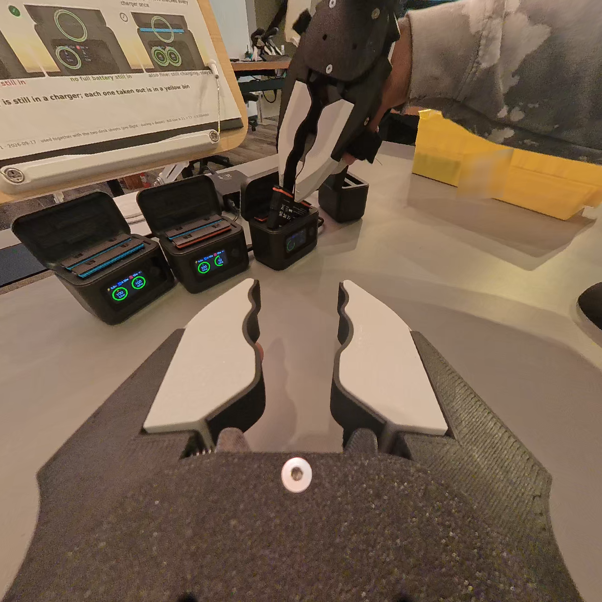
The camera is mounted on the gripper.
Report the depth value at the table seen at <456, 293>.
26 cm.
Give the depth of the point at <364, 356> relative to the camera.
8 cm.
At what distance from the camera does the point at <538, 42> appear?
18 cm.
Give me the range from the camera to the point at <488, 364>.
20 cm.
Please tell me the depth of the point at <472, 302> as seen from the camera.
25 cm.
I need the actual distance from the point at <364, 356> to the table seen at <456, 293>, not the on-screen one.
23 cm.
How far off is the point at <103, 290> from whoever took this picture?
21 cm.
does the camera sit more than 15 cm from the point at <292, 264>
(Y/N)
Y.
